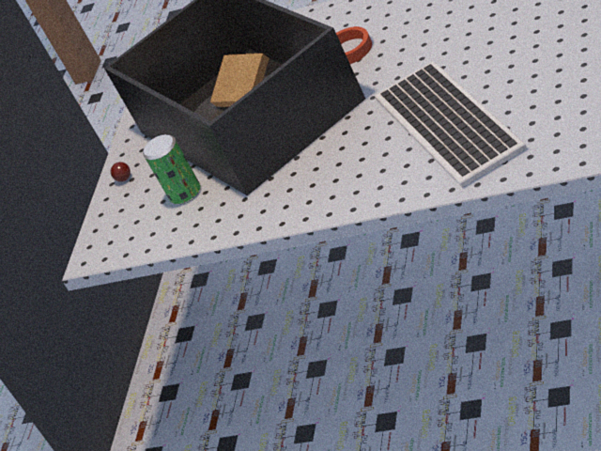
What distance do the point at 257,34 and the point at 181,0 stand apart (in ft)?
5.678

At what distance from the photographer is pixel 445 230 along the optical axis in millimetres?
3423

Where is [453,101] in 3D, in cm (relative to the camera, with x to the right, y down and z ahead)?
(27.4, -22.3, 270.3)

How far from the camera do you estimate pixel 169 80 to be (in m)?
3.045

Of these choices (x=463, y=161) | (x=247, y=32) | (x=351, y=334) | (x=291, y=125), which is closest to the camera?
(x=463, y=161)

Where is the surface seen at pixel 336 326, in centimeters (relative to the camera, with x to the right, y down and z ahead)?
(8.0, 22.3, 332.6)

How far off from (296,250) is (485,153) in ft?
3.563

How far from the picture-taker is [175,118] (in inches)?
110.20

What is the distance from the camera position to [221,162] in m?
2.748

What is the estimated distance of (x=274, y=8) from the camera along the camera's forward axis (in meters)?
2.879

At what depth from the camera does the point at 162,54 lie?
301.6 centimetres

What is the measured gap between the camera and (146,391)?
3.411m

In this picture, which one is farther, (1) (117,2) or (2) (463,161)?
(1) (117,2)

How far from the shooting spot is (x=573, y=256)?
3.201 meters

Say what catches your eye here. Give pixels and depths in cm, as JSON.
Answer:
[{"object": "box", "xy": [238, 77], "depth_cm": 292.1}, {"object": "keyboard", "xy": [450, 124], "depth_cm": 265.5}]

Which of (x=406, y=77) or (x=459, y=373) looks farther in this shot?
(x=459, y=373)

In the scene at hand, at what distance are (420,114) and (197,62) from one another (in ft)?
1.874

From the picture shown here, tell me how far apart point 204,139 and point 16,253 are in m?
0.588
